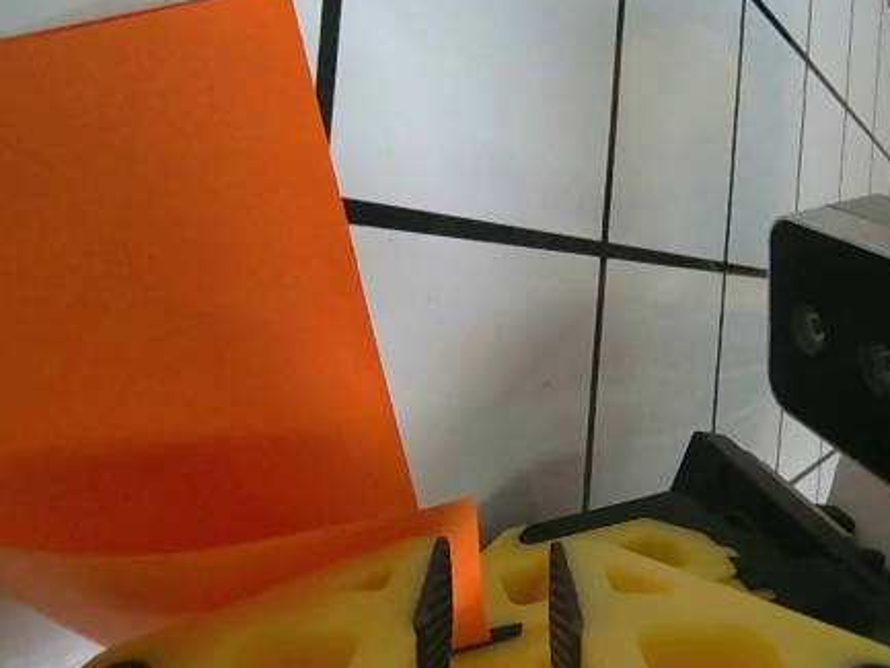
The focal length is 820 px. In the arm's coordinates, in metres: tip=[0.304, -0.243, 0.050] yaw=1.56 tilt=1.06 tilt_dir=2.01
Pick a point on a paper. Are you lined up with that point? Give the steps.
Paper: at (83, 297)
Where the gripper would land if it went straight down: (264, 512)
Gap right in the image ≈ -0.024 m
Gap up in the image ≈ 0.033 m
Image right, in the arm's axes = (cos(yaw), sin(yaw)) = (cos(1.56), sin(1.56)) = (0.011, 1.000)
Image up, in the arm's axes = (-sin(yaw), cos(yaw)) = (-1.000, 0.011)
Move = gap right * image right + gap up * image up = -0.024 * (0.011, 1.000) + 0.033 * (-1.000, 0.011) = (-0.033, -0.024) m
Goal = tip + move = (0.304, -0.243) + (-0.033, -0.024) = (0.271, -0.267) m
Distance to move = sqrt((-0.033)^2 + (-0.024)^2) = 0.041 m
Lined up (within 0.02 m)? 0.041 >= 0.02, so no
